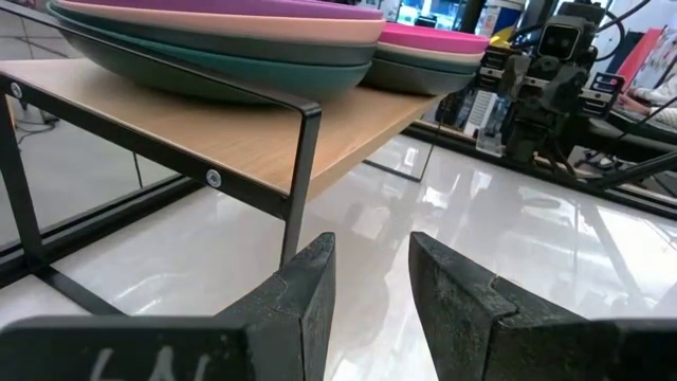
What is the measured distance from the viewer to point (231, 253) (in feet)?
1.043

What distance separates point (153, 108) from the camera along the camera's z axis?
0.173 m

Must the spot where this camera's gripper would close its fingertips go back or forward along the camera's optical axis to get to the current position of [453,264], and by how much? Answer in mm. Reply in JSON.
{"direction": "back", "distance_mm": 30}

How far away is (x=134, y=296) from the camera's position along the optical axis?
0.837ft

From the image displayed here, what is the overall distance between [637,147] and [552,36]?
24.84 inches

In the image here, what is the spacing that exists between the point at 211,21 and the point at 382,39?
0.579 ft

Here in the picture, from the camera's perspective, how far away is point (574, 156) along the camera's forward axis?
0.961 metres

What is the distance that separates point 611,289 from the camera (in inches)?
14.95

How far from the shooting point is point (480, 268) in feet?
0.256

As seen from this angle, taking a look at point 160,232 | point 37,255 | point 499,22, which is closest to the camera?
point 37,255

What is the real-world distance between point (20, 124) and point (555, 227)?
2.890m

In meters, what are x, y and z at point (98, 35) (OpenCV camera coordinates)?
(-0.113, -0.074, 0.158)

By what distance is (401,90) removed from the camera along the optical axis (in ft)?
1.064

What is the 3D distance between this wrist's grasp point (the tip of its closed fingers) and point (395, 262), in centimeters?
25.1

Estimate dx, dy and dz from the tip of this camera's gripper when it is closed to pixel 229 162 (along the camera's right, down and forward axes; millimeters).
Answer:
(-56, -32, 31)

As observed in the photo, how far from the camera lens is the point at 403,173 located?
0.541 m

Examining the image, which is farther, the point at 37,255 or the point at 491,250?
the point at 491,250

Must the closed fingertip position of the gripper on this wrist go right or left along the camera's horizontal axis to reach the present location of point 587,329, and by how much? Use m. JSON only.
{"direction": "right", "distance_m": 0.017}

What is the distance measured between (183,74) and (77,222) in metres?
0.211

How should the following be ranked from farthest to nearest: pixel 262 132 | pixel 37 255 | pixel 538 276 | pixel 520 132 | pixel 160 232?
pixel 520 132 → pixel 538 276 → pixel 160 232 → pixel 37 255 → pixel 262 132

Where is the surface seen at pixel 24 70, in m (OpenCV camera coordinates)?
(-0.174, -0.068, 0.187)

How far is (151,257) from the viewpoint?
292mm

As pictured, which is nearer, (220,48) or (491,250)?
(220,48)

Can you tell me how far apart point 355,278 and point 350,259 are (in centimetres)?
2.7

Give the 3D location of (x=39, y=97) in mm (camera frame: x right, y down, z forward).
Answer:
(-154, -49, 173)

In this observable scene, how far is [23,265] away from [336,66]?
0.906ft
